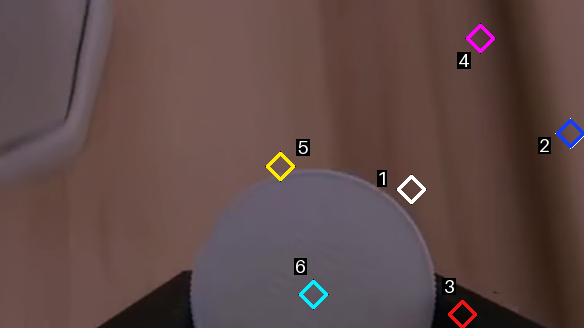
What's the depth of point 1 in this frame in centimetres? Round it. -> 22 cm
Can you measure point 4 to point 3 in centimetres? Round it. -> 19 cm
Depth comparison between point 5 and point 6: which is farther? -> point 5
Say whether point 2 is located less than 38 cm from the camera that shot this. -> yes
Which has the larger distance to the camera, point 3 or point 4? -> point 4
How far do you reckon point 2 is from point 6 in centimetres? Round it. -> 14 cm
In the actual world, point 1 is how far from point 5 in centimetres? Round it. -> 6 cm
